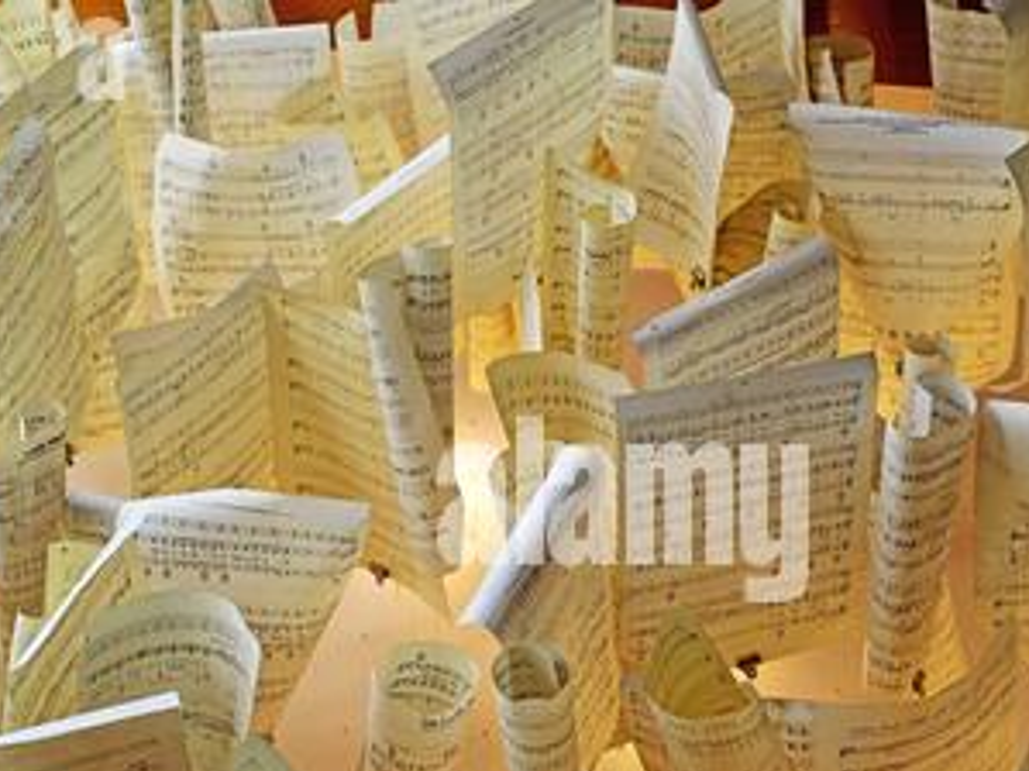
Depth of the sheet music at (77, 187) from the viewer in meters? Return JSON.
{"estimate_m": 3.29}
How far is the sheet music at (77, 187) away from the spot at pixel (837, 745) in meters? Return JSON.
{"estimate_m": 0.90}
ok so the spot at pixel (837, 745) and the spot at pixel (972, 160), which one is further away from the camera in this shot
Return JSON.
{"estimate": "spot at pixel (972, 160)"}
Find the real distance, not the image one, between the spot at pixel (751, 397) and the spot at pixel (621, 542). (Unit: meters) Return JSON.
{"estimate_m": 0.13}
